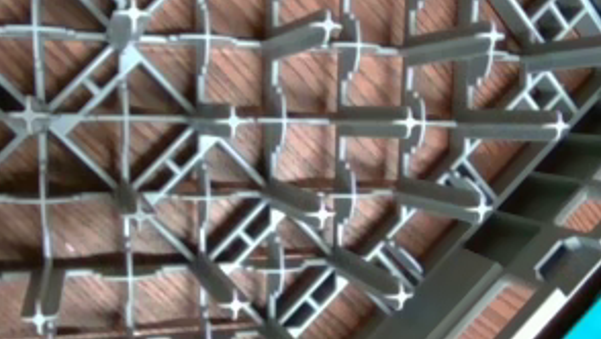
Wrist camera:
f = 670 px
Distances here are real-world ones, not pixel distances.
point-to-point distance point 162,76–point 52,256 ... 4.1 inches.
estimated depth of point 56,229 ... 12.8 inches.
dist point 240,109 to point 111,235 ... 3.6 inches.
camera range to point 111,235 ... 13.1 inches.
point 403,74 depth estimate ... 14.5 inches.
